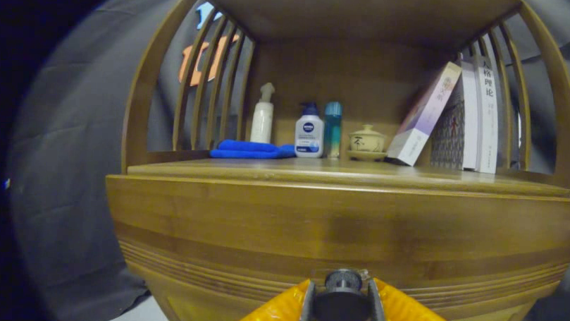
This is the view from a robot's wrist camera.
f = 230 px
Query: Need depth of the round drawer knob located at (342, 297) from the camera. Give it in centimeters.
Result: The distance between the camera and the round drawer knob located at (342, 297) comes out to 10.6 cm.
Query: Need depth of the spot at pixel (382, 121) from the camera. Give it in centimeters.
Result: The distance between the camera and the spot at pixel (382, 121) comes out to 48.9 cm.
Query: Need depth of the spot at pixel (474, 43) from the camera. Give it in centimeters.
Result: The distance between the camera and the spot at pixel (474, 43) comes out to 30.6 cm.
Query: Need depth of the spot at pixel (389, 82) from the camera. Give it in centimeters.
Result: The distance between the camera and the spot at pixel (389, 82) comes out to 48.0 cm.
Query: Need depth of the spot at pixel (311, 143) from the camera. Give it in centimeters.
Result: The distance between the camera and the spot at pixel (311, 143) comes out to 48.9 cm.
Query: Need depth of the spot at pixel (253, 156) from the camera. Give it in centimeters.
Result: The distance between the camera and the spot at pixel (253, 156) comes out to 40.5 cm.
Query: Distance of the spot at pixel (318, 155) from the lens? Give it in centimeters.
Result: From the viewpoint of this photo, the spot at pixel (318, 155) is 49.0 cm away.
